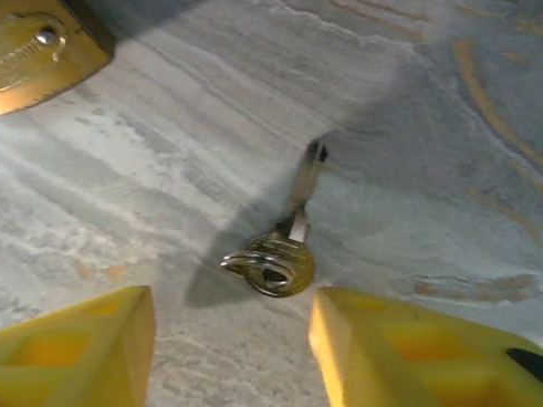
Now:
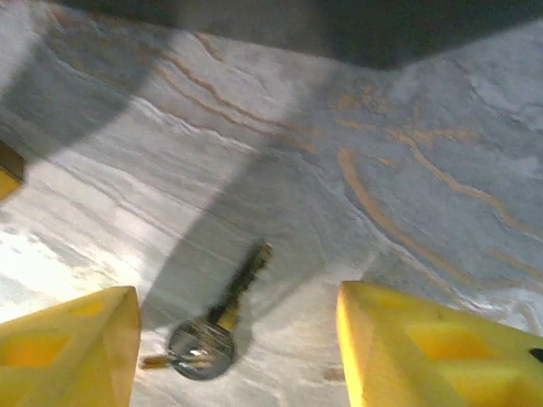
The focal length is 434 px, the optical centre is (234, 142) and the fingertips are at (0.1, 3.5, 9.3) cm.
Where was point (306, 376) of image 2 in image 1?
[394, 287]
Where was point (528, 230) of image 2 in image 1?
out of view
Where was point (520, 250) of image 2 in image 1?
out of view
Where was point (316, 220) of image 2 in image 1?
[422, 119]
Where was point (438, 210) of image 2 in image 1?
out of view
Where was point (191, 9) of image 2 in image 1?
out of view
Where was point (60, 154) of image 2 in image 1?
[149, 33]
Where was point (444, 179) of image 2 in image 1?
out of view
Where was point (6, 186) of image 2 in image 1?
[96, 59]
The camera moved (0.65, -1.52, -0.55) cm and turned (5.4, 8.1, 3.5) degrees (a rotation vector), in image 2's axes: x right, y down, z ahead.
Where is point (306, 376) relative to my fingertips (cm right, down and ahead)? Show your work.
Same point in image 1: (394, 287)
Lens distortion: small
Corrected for the turn = (394, 287) rotated by (-5.4, -8.1, -3.5) degrees = (341, 318)
Parallax in y = 318 − 376 = -58 px
Pixels from centre = 318 − 142 = 176 px
Depth = (focal length × move down − pixels from centre × move ahead) / parallax = (434 × (-1.52) − 176 × (-0.55)) / (-58) = (-659.68 − (-96.8)) / (-58) = -562.88 / (-58) = 9.7 cm
Right of the camera = (x − centre x) × depth / focal length = (306 − 234) × 9.7 / 434 = 1.6 cm
Down from the camera = (y − centre y) × depth / focal length = (376 − 142) × 9.7 / 434 = 5.2 cm
Offset = (right, down, depth) − fingertips = (1.6, 5.2, 9.7) − (0.1, 3.5, 9.3) = (1.5, 1.7, 0.4) cm
Is that point where the fingertips would close? maybe
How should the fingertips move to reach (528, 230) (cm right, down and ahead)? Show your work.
Same point in image 1: out of view, so can't triangulate
Depth by eye ≈ 9.6 cm
Right of the camera = (x − centre x) × depth / focal length = (528 − 234) × 9.6 / 434 = 6.5 cm
Down from the camera = (y − centre y) × depth / focal length = (230 − 142) × 9.6 / 434 = 1.9 cm
Offset = (right, down, depth) − fingertips = (6.5, 1.9, 9.6) − (0.1, 3.5, 9.3) = (6.4, -1.6, 0.3) cm
Is that point where the fingertips would close? no
